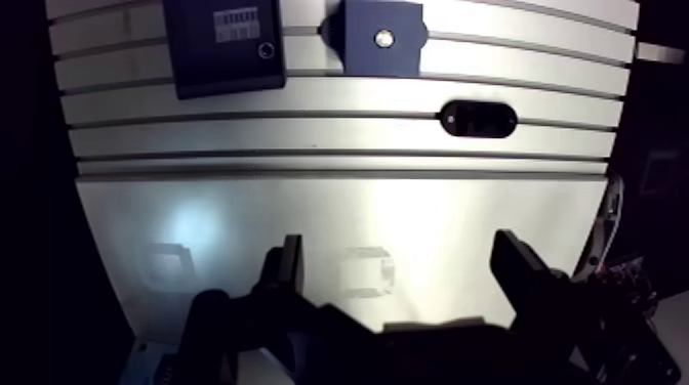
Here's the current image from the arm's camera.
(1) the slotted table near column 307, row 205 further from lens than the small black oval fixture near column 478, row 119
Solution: Yep
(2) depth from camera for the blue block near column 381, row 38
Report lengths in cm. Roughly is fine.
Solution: 35
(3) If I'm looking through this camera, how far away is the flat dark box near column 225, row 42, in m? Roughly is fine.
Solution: 0.40
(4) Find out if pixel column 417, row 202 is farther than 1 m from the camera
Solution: Nope
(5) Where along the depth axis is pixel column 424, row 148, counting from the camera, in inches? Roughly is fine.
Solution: 19
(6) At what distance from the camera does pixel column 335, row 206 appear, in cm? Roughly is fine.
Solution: 51
